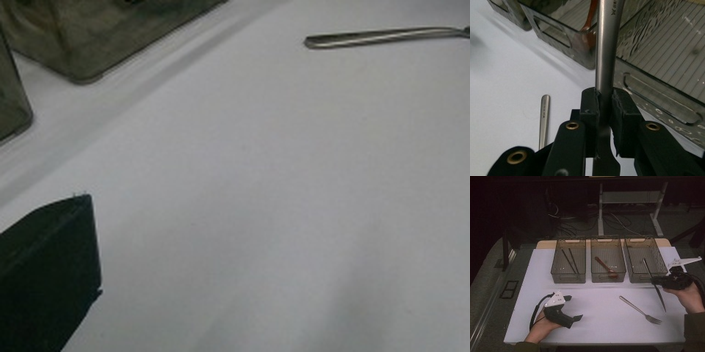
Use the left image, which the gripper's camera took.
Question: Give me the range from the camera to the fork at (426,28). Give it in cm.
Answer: 28.8 centimeters

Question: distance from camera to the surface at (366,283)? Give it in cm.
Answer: 15.4 centimeters

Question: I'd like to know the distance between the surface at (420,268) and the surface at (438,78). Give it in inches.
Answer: 5.9 inches

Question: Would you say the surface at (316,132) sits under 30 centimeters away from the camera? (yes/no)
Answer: yes

